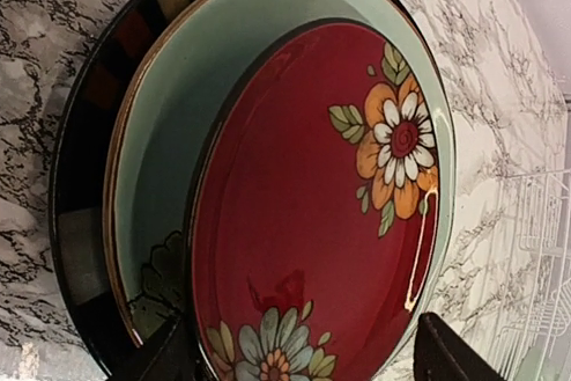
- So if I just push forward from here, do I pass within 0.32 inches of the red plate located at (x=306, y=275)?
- no
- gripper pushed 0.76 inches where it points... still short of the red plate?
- yes
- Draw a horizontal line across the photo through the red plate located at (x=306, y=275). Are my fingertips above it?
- no
